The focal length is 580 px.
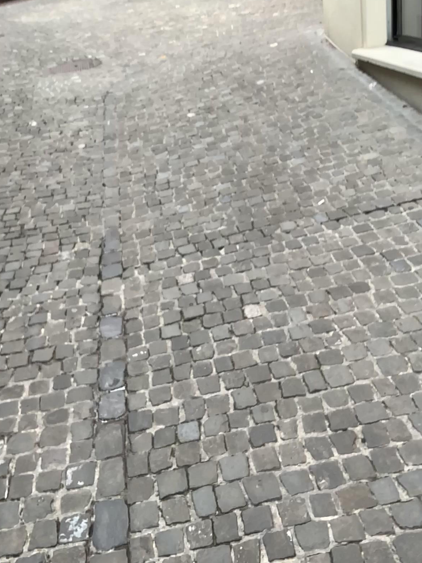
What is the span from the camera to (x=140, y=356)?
2.50 meters

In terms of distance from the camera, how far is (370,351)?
7.51 feet

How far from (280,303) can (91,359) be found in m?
0.88

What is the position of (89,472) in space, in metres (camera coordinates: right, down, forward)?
(-0.42, 0.66, 2.02)

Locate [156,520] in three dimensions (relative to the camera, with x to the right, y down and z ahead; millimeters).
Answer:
(-171, 748, 1819)

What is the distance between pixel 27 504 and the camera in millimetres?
1922

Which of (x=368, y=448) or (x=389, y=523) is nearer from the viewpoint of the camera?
(x=389, y=523)

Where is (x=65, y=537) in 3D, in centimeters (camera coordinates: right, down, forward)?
(-45, 79, 180)

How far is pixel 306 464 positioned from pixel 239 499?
25cm

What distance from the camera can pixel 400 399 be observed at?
2059mm

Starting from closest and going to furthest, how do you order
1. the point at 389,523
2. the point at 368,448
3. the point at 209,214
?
the point at 389,523 < the point at 368,448 < the point at 209,214

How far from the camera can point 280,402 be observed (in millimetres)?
2154

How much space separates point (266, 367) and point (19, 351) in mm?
1151

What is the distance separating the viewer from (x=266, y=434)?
6.68 ft

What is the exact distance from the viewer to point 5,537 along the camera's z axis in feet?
5.95

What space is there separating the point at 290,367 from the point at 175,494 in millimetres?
685

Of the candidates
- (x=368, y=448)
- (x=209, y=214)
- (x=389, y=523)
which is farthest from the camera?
(x=209, y=214)

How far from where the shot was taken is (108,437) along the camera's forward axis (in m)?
2.14

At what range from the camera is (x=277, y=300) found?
2.67 metres

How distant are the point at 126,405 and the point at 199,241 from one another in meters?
1.26

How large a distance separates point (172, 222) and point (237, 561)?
2.24 meters

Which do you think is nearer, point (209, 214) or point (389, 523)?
point (389, 523)
